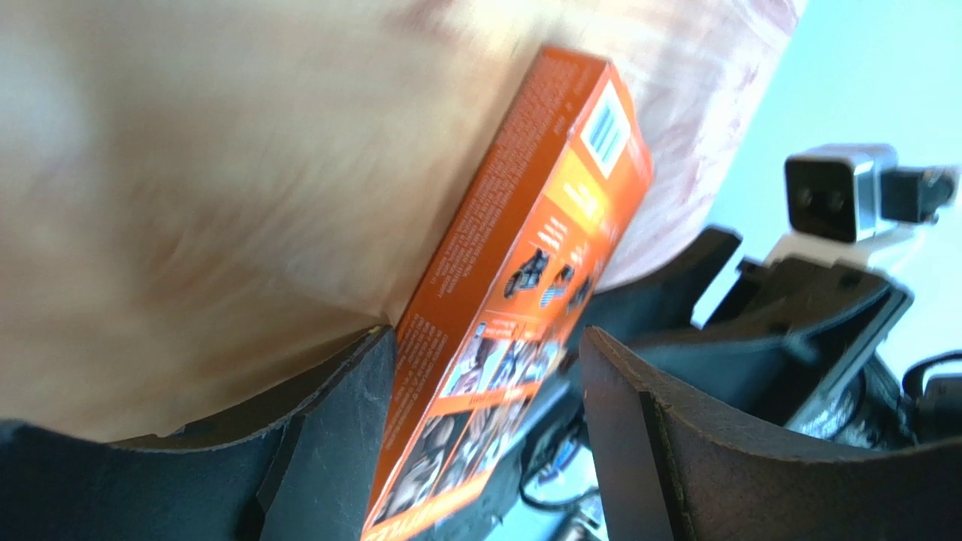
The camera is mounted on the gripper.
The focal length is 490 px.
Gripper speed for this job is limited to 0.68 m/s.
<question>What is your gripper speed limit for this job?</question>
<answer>0.68 m/s</answer>
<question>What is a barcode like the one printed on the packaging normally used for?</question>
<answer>It is scanned to identify a product, such as at a checkout.</answer>
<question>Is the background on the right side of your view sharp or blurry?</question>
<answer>It looks blurry.</answer>
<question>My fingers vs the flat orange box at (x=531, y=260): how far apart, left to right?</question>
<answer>1.4 cm right</answer>
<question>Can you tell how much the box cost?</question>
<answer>No, the photo can't show its price.</answer>
